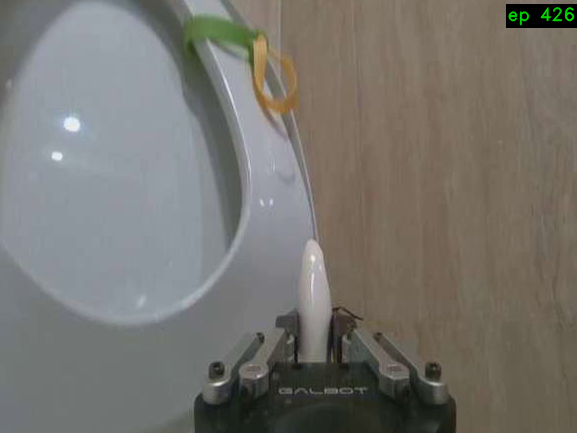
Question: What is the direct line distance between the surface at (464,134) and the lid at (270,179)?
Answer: 40.5 centimeters.

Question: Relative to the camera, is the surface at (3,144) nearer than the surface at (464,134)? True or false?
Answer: True.

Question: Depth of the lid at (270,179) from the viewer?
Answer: 33.8 centimeters.

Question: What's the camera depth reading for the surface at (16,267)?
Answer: 18.8 centimeters.

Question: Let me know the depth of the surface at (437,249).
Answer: 56.8 centimeters.

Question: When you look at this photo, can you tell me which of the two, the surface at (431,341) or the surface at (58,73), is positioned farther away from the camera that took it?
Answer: The surface at (431,341).

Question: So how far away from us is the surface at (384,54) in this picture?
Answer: 69.8 centimeters.

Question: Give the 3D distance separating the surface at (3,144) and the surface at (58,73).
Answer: 7.2 centimeters.

